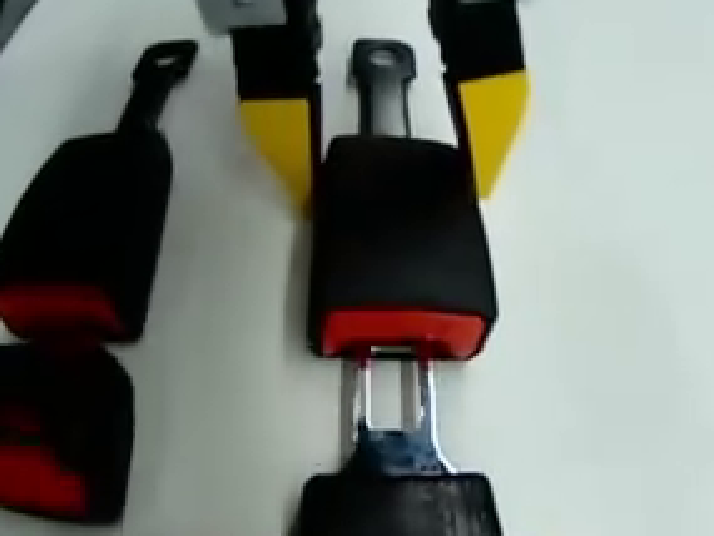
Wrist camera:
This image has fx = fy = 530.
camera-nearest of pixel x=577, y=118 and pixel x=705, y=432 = Pixel x=705, y=432.
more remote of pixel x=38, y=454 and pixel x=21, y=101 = Pixel x=21, y=101.
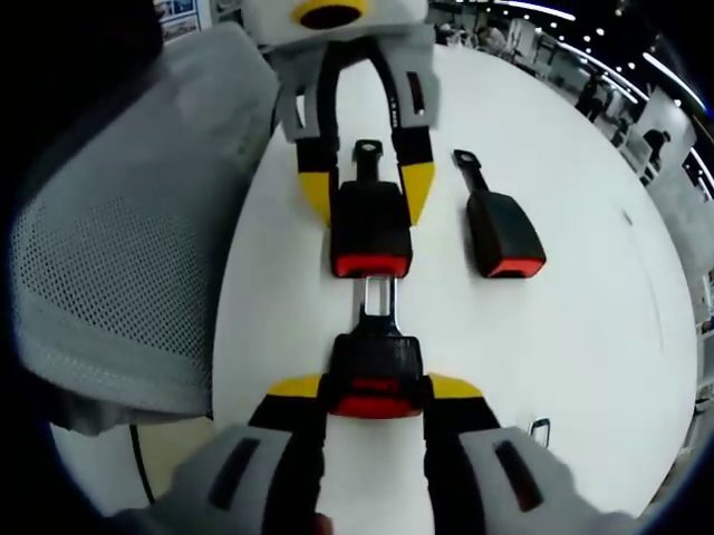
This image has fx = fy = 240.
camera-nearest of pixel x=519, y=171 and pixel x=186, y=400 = Pixel x=186, y=400.
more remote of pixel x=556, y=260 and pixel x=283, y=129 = Pixel x=556, y=260.
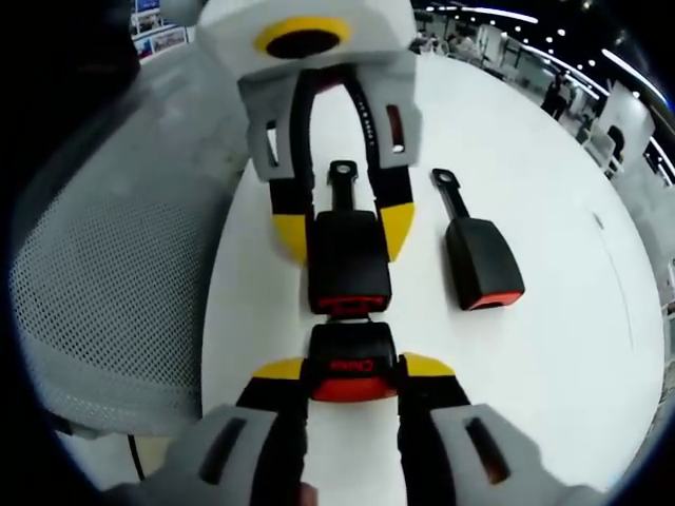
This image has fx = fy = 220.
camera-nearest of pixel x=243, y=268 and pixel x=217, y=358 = Pixel x=217, y=358.
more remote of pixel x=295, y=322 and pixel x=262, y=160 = Pixel x=295, y=322.
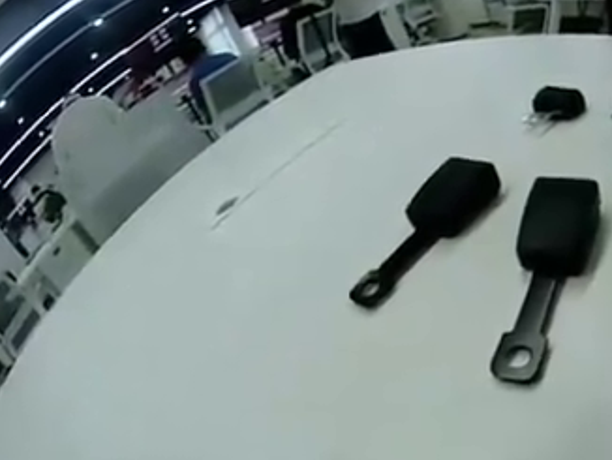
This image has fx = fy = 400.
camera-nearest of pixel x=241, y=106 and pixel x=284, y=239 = Pixel x=284, y=239.
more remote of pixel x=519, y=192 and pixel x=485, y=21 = Pixel x=485, y=21.
